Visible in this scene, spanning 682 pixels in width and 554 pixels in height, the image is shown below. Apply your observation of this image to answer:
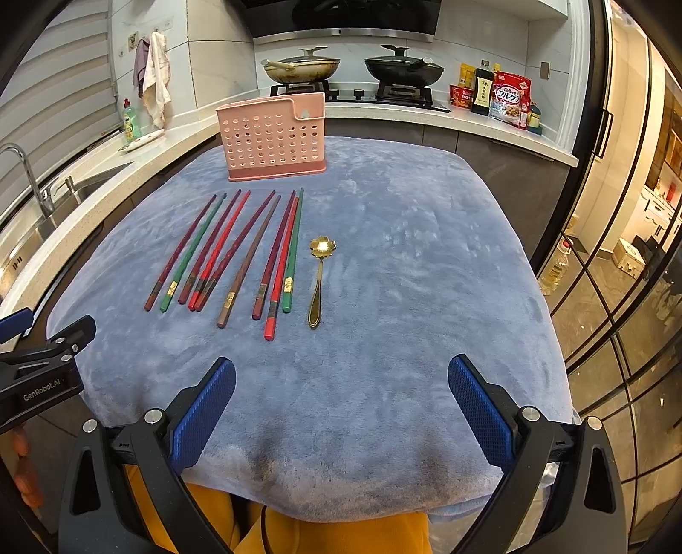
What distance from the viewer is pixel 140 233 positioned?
13.24 inches

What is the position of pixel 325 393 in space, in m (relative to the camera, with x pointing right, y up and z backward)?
(-0.013, -0.081, -0.191)

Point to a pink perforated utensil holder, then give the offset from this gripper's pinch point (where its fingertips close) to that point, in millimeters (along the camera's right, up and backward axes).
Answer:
(273, 134), offset (-118, 291, -252)

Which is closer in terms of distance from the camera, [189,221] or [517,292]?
[517,292]

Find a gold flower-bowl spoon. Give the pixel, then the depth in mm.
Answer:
(319, 277), 272 mm

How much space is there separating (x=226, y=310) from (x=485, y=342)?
24.8 cm

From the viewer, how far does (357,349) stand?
21.7 centimetres

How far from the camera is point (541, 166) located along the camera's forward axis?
708 millimetres

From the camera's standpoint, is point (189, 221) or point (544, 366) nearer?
point (544, 366)

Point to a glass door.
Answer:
[631, 256]

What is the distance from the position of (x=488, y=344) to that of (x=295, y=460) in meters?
0.193

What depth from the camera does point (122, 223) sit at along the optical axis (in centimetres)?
36.6

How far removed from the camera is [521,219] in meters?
0.893

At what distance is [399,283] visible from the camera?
10.56 inches

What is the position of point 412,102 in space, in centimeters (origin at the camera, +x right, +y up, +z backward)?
(26.7, 70.7, -80.8)

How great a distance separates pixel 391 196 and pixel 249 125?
0.880 feet

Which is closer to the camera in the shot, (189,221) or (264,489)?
(264,489)

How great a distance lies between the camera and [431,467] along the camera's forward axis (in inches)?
5.85

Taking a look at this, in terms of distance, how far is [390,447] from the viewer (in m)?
0.161

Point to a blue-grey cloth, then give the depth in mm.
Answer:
[405,277], 273 mm

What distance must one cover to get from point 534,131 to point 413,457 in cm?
129.6
